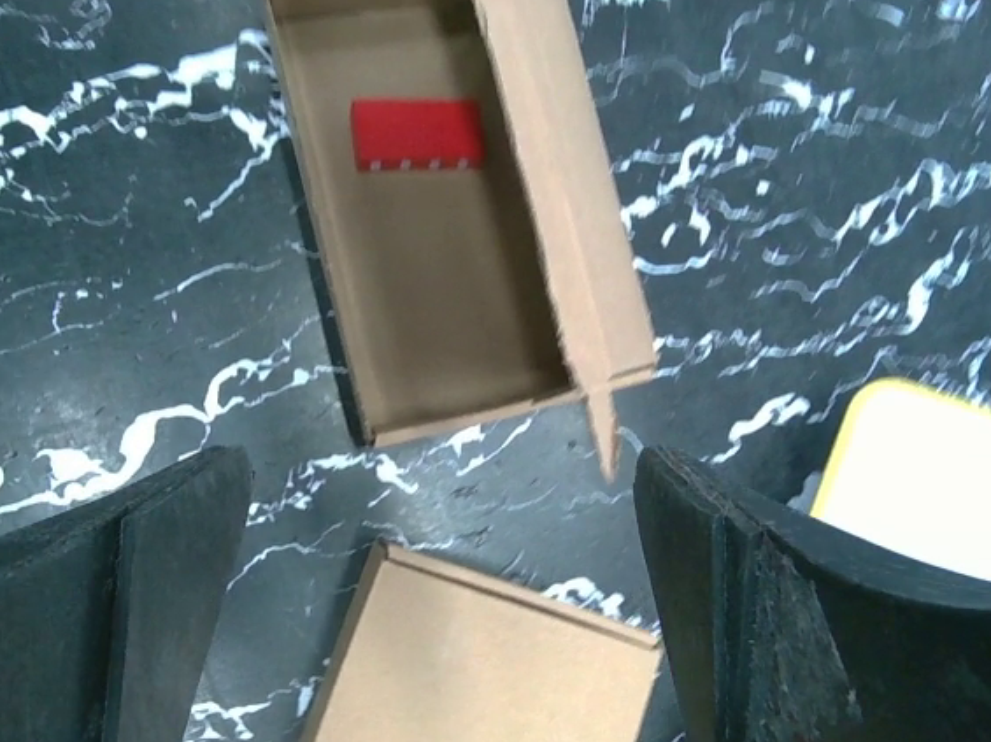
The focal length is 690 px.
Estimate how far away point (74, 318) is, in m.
0.278
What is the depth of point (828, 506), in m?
0.338
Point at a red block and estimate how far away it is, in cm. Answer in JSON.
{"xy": [397, 132], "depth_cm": 30.9}
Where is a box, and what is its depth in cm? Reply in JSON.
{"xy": [470, 684], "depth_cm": 28.1}
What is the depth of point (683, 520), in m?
0.119
